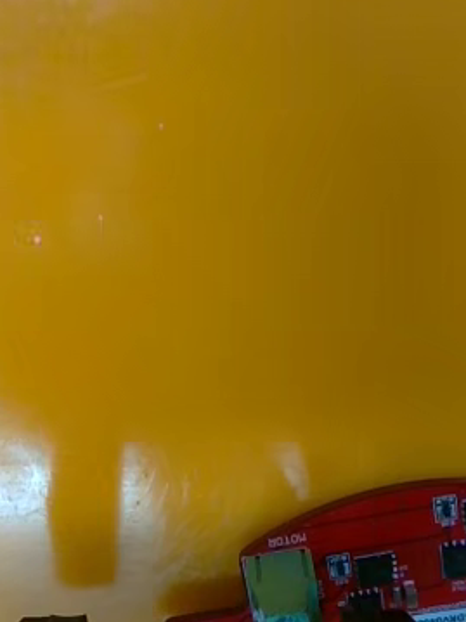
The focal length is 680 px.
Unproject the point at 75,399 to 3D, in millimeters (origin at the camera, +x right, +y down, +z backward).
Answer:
(-23, 13, -97)

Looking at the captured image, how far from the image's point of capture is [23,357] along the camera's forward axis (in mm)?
94

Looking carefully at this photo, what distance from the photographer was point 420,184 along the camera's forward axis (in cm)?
8.8

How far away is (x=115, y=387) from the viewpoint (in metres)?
0.096

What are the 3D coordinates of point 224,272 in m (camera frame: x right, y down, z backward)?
(-0.001, -0.005, -0.091)

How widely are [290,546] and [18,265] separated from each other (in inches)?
2.36

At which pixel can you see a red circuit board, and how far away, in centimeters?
(409, 557), 10.9 centimeters

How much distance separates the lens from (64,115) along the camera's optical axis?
0.266ft

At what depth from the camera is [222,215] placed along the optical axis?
0.087 metres

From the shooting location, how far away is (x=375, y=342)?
9.6cm

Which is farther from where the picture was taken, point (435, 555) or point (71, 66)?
point (435, 555)

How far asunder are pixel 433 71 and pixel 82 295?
2.06 inches

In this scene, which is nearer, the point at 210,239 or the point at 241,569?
the point at 210,239

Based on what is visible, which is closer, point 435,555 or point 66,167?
point 66,167

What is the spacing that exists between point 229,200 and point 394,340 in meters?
0.031

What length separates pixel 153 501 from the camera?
0.344 feet

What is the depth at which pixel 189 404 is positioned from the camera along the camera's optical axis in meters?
0.098

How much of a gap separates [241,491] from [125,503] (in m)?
0.018
